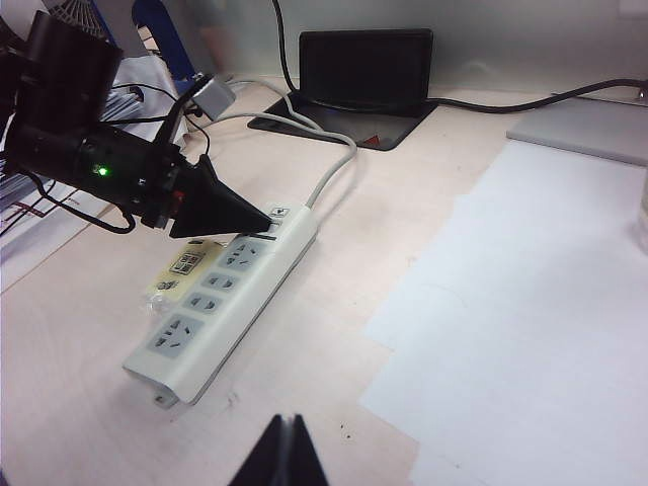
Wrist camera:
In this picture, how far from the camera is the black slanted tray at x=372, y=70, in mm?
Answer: 612 mm
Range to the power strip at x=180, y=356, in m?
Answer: 0.328 m
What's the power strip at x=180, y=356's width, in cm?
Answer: 6.0 cm
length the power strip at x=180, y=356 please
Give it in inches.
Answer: 7.6 in
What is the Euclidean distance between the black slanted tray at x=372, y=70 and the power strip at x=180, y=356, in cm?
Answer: 45.0 cm
